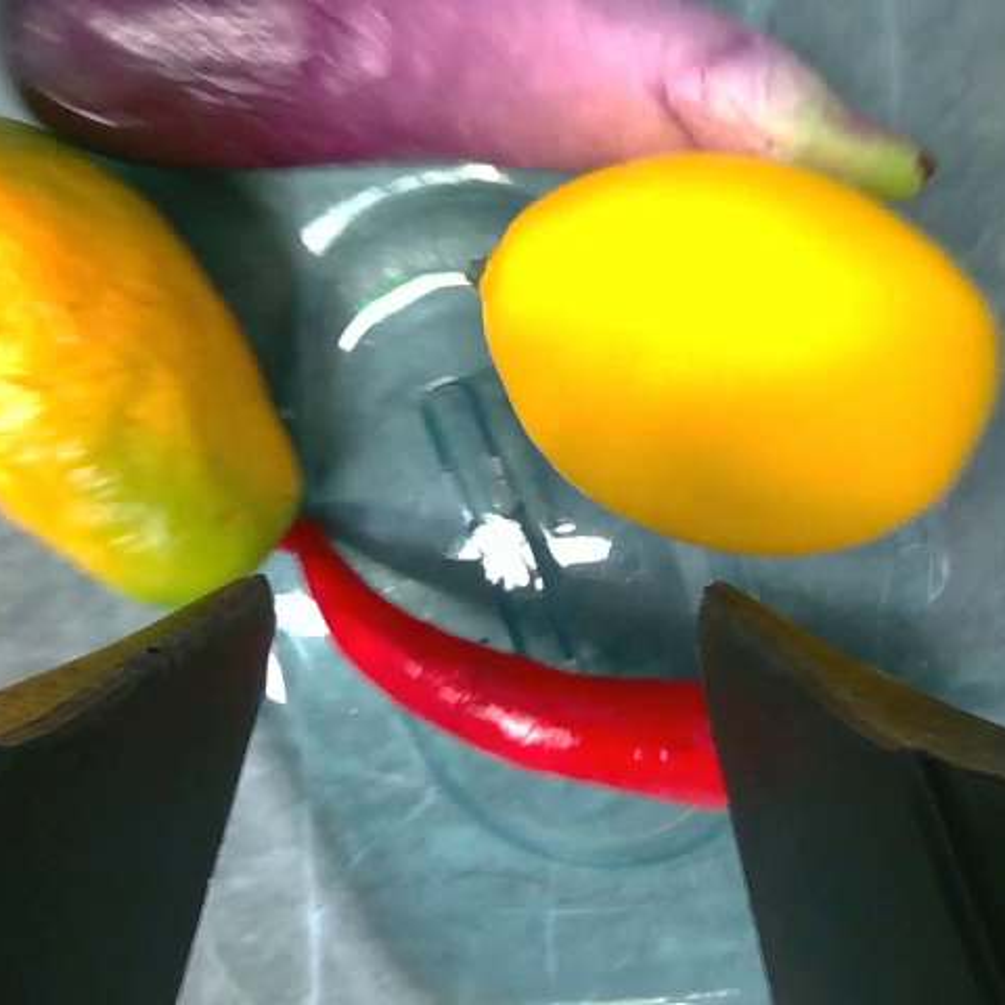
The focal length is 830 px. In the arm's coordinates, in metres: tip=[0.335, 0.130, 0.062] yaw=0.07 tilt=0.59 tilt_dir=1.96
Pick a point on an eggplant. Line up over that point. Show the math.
Eggplant: pixel (537, 84)
Spot straight below the gripper: (534, 504)
Gap right in the picture ≈ 0.008 m
Gap up in the picture ≈ 0.087 m
Picture right, in the arm's axes = (cos(yaw), sin(yaw)) = (cos(0.07), sin(0.07)) = (0.998, 0.070)
Picture up, in the arm's axes = (-sin(yaw), cos(yaw)) = (-0.070, 0.998)
Move = gap right × picture right + gap up × picture up = 0.008 × (0.998, 0.070) + 0.087 × (-0.070, 0.998) = (0.002, 0.087) m
Goal = tip + move = (0.335, 0.130) + (0.002, 0.087) = (0.337, 0.217) m
Length of the move = √(0.002² + 0.087²) = 0.087 m
Lined up to begin with (within 0.02 m)? 0.087 ≥ 0.02, so no
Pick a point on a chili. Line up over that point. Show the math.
Chili: pixel (624, 733)
Spot straight below the gripper: (534, 504)
Gap right in the picture ≈ 0.027 m
Gap up in the picture ≈ -0.035 m
Picture right, in the arm's axes = (cos(yaw), sin(yaw)) = (cos(0.07), sin(0.07)) = (0.998, 0.070)
Picture up, in the arm's axes = (-sin(yaw), cos(yaw)) = (-0.070, 0.998)
Move = gap right × picture right + gap up × picture up = 0.027 × (0.998, 0.070) + (-0.035) × (-0.070, 0.998) = (0.029, -0.033) m
Goal = tip + move = (0.335, 0.130) + (0.029, -0.033) = (0.364, 0.097) m
Length of the move = √(0.029² + (-0.033)²) = 0.044 m
Lined up to begin with (within 0.02 m)? 0.044 ≥ 0.02, so no
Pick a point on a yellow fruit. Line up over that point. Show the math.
Yellow fruit: pixel (19, 308)
Spot straight below the gripper: (534, 504)
Gap right in the picture ≈ -0.082 m
Gap up in the picture ≈ 0.051 m
Picture right, in the arm's axes = (cos(yaw), sin(yaw)) = (cos(0.07), sin(0.07)) = (0.998, 0.070)
Picture up, in the arm's axes = (-sin(yaw), cos(yaw)) = (-0.070, 0.998)
Move = gap right × picture right + gap up × picture up = -0.082 × (0.998, 0.070) + 0.051 × (-0.070, 0.998) = (-0.085, 0.045) m
Goal = tip + move = (0.335, 0.130) + (-0.085, 0.045) = (0.250, 0.175) m
Length of the move = √((-0.085)² + 0.045²) = 0.096 m
Lined up to begin with (within 0.02 m)? 0.096 ≥ 0.02, so no
